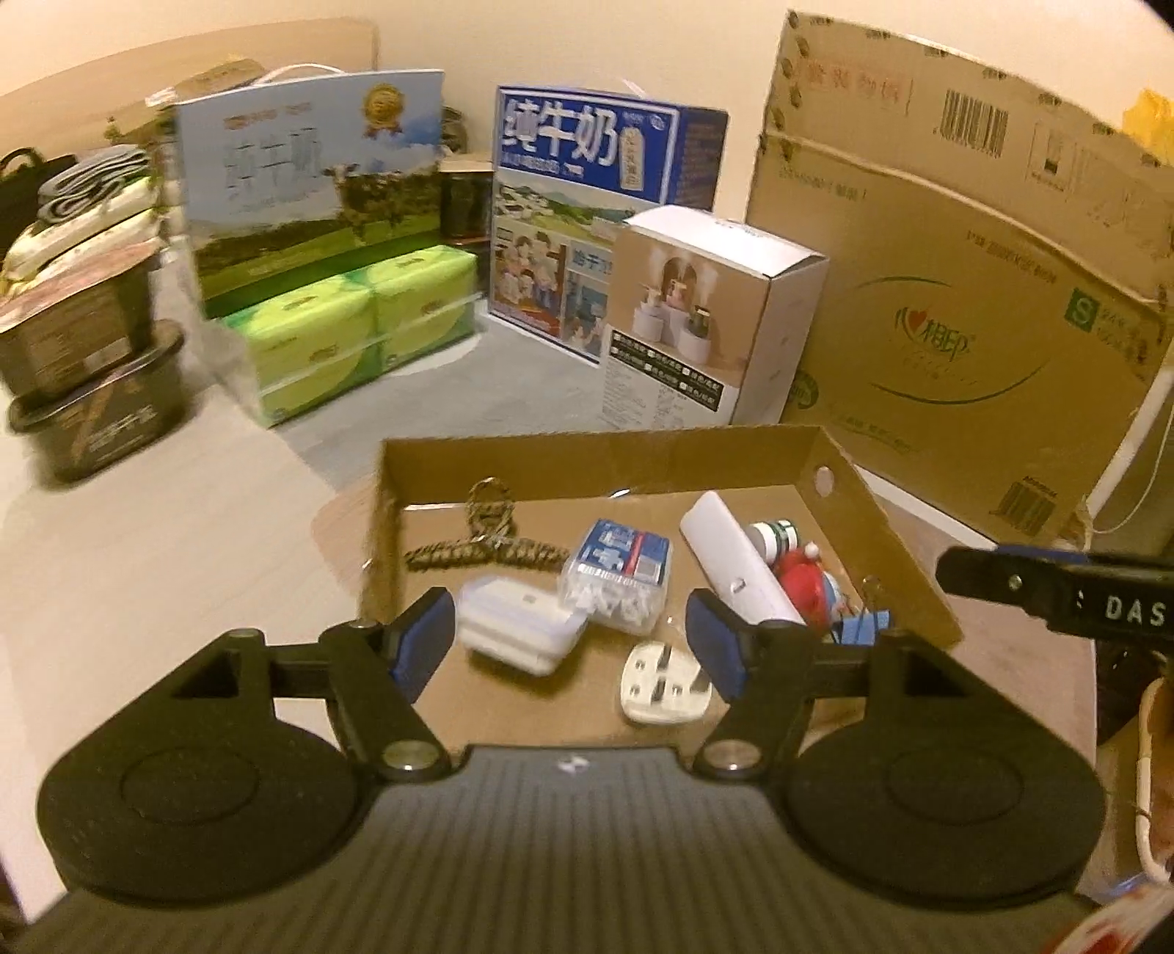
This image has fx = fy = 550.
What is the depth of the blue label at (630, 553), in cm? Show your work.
True size: about 4.8 cm
Edge pixels: (586, 539), (666, 564)
Size in pixels = sqrt((666 - 586)^2 + (564 - 539)^2) = 84 px
Distance = focal length * true size / size in pixels = 550 * 4.8 / 84 = 31.4 cm
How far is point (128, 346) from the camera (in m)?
0.36
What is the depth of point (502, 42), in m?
1.08
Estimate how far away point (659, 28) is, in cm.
85.6
